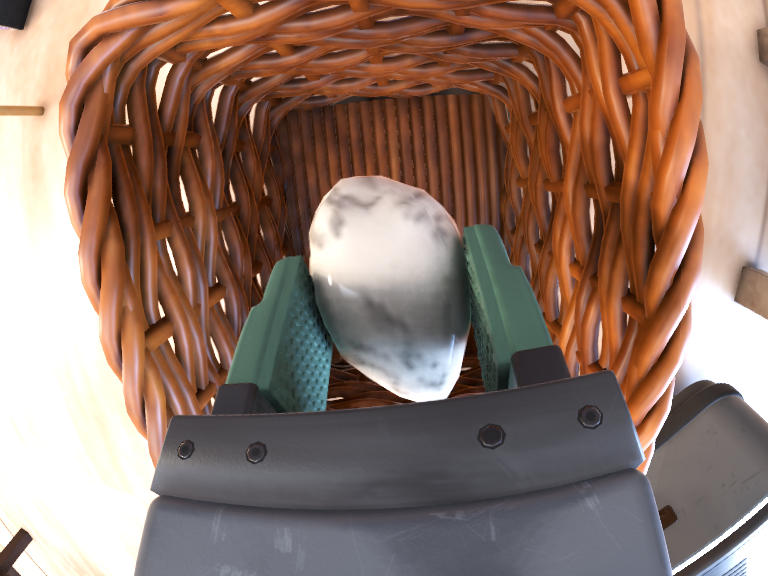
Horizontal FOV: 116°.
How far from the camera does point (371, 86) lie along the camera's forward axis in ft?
0.923

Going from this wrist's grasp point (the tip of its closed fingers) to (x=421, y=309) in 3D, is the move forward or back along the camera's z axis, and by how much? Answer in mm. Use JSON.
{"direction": "back", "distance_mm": 18}

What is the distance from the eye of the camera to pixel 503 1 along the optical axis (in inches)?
5.28

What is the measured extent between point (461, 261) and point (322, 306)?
46 millimetres

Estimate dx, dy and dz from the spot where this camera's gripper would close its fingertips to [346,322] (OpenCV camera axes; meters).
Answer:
(-0.014, 0.012, -0.015)

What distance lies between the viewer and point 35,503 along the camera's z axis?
67.0 cm

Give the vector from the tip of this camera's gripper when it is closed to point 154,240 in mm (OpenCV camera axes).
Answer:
(-115, -22, 30)

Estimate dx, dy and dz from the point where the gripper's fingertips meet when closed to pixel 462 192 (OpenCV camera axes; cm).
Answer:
(7.0, -8.6, 20.5)

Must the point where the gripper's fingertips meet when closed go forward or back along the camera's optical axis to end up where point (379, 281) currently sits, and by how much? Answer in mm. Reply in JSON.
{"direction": "back", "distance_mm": 21}

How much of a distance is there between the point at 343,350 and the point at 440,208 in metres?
0.057

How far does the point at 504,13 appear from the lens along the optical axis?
0.461 feet

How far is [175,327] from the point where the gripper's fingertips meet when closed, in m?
0.125

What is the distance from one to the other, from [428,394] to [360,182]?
78 mm

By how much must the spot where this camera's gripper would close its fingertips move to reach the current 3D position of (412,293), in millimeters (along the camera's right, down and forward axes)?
(6, 3, -20)

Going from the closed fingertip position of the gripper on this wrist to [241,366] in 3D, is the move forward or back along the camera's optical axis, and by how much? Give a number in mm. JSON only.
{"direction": "back", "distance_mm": 41}

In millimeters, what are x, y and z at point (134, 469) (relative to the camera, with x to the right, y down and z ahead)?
(-443, 322, 517)

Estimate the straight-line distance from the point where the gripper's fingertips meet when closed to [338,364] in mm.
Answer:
299

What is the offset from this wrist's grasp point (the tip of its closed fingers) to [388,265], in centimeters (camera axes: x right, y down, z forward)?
(-0.1, -0.5, -2.2)

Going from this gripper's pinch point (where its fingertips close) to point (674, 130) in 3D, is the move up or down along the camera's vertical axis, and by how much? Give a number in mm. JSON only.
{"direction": "up", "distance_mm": 54}

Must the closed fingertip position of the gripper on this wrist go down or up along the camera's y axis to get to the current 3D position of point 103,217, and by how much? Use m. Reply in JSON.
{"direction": "up", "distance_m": 0.028}
